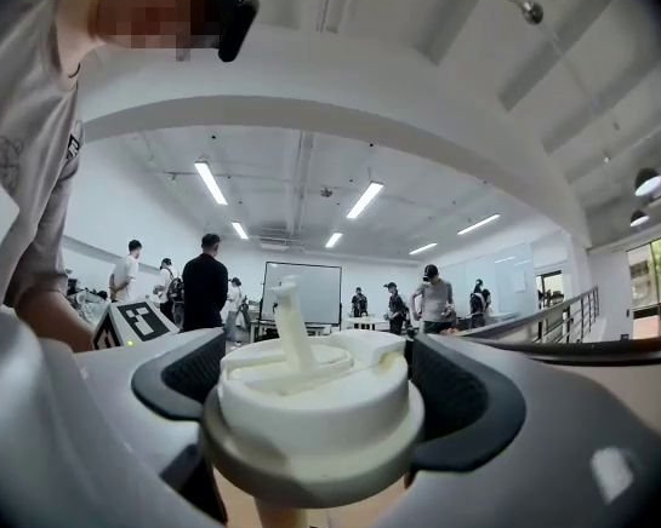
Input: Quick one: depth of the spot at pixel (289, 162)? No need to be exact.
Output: 10 feet
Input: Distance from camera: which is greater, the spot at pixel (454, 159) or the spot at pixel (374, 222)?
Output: The spot at pixel (374, 222)
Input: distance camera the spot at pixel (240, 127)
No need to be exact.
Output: 7 feet
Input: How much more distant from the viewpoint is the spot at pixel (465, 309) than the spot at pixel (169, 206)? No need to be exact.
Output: 5 feet
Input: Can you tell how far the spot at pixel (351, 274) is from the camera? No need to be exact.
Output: 19 feet
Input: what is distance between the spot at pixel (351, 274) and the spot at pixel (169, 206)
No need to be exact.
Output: 18 feet
